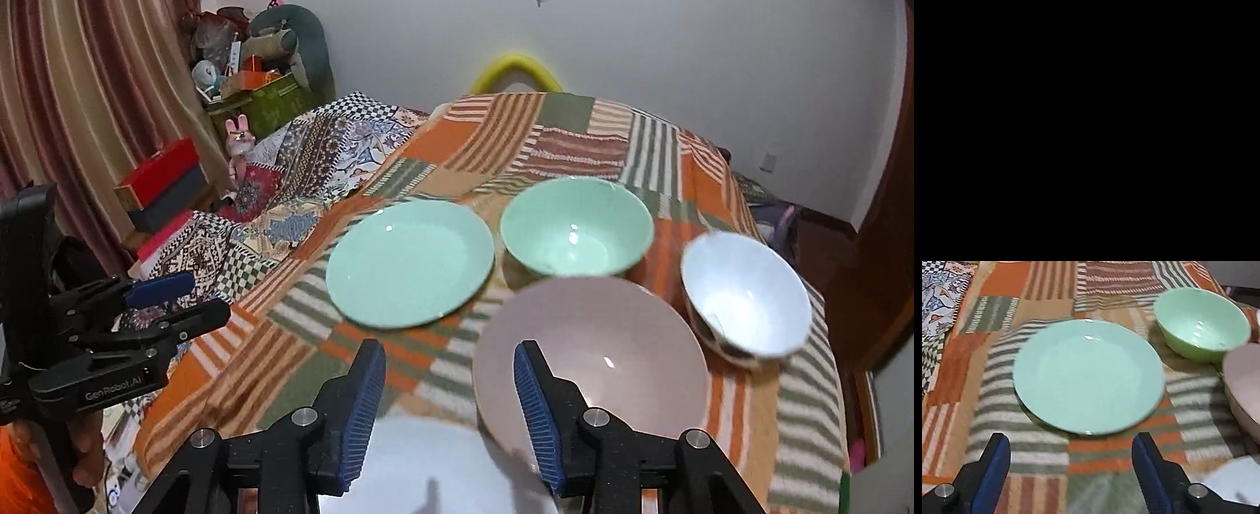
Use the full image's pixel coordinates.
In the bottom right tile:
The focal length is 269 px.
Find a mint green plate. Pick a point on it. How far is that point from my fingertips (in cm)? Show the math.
Where the fingertips would meet: pixel (1072, 439), depth ≈ 13.1 cm
Mint green plate: pixel (1088, 377), depth ≈ 33.7 cm
Ahead = object depth − fingertip depth = 33.7 − 13.1 = 20.6 cm
Right of the fingertips ≈ 2.0 cm
Down from the fingertips ≈ -2.5 cm
Distance = √(ahead² + right² + down²) = √(20.6² + 2.0² + (-2.5)²) = 20.8 cm
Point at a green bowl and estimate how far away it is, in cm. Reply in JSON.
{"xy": [1202, 324], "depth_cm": 39.1}
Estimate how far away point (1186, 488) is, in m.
0.076
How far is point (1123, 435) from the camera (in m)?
0.273
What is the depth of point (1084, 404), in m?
0.306
